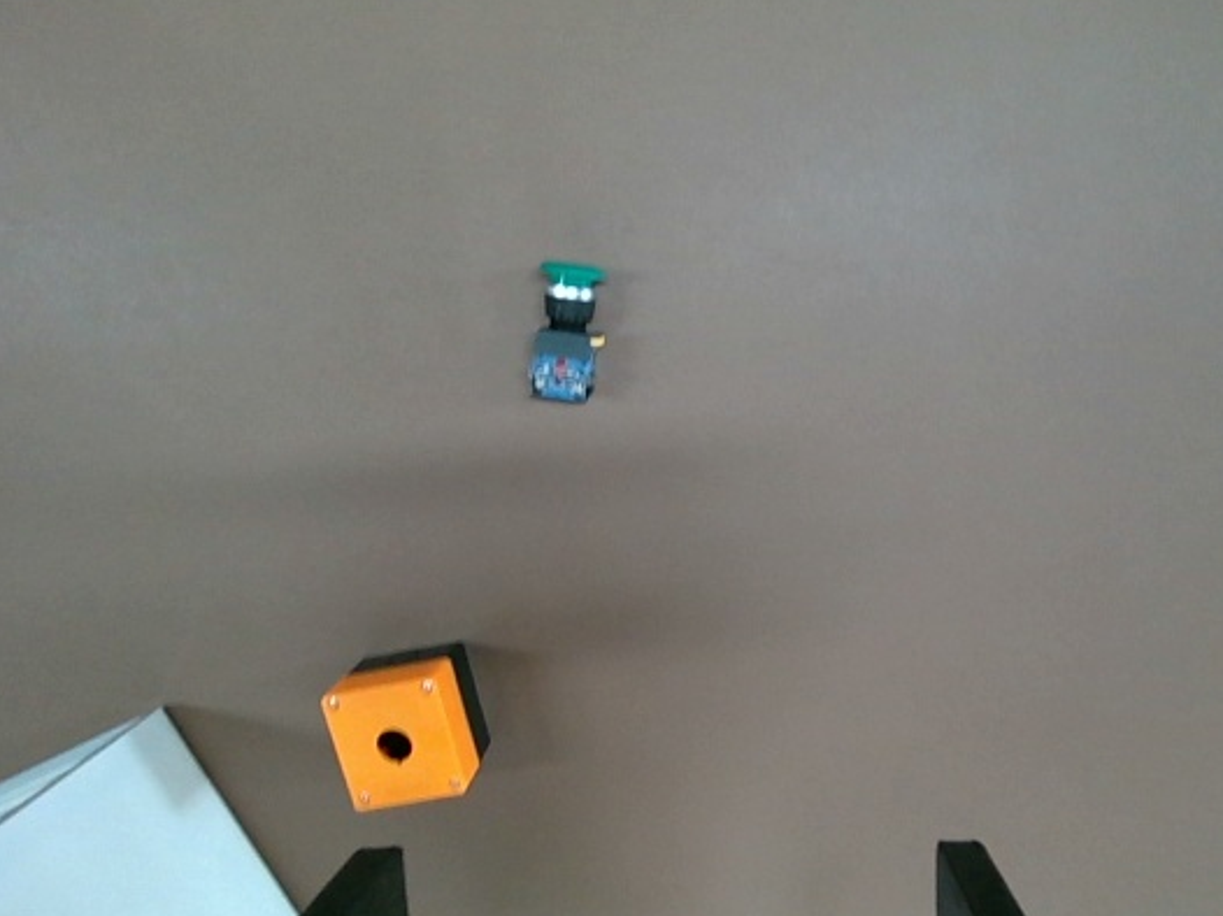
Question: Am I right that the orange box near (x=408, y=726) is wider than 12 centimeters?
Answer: No

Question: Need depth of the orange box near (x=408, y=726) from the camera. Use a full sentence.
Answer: The camera depth at the orange box near (x=408, y=726) is 54.0 centimeters.

